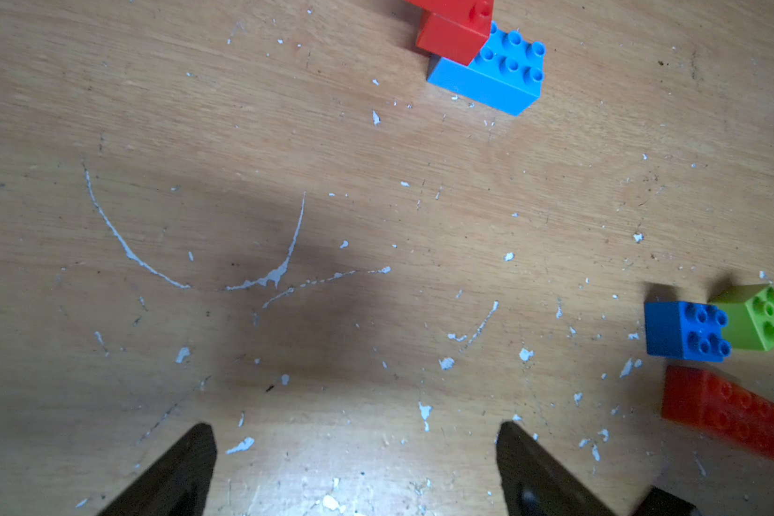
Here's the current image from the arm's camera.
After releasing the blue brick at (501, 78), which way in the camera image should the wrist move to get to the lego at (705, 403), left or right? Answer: Right
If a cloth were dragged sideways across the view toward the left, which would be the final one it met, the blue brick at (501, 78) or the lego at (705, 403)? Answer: The blue brick
